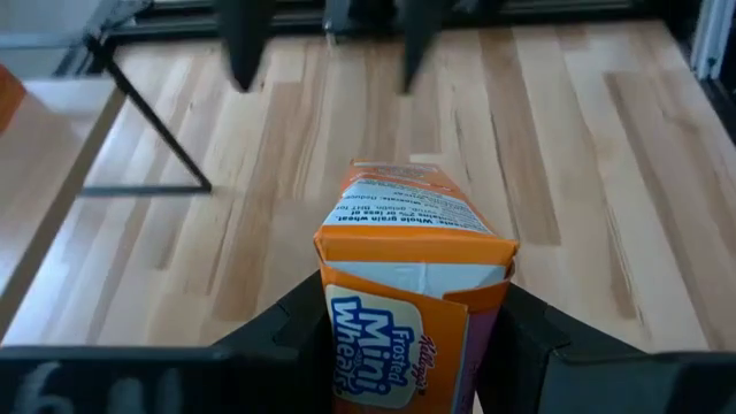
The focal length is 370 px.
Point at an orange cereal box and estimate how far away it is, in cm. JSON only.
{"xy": [415, 258], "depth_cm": 6.8}
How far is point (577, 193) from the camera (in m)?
0.350
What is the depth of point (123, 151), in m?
0.424
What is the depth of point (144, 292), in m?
0.335
